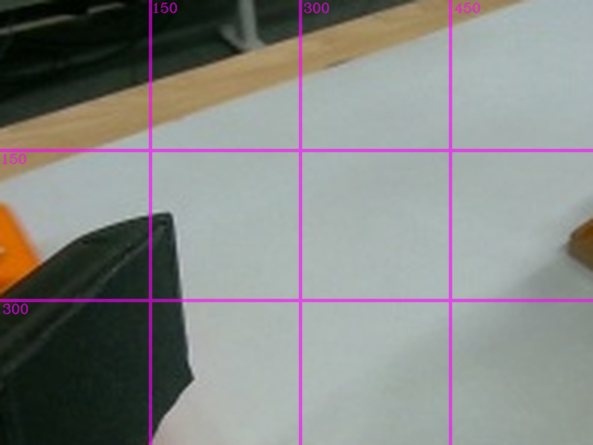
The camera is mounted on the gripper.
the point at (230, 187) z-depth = 38.4cm
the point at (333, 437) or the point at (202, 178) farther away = the point at (202, 178)
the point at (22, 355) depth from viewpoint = 6.6cm
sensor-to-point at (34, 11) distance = 208.7cm
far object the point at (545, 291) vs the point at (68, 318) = the point at (545, 291)
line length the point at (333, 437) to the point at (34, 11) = 210.3cm
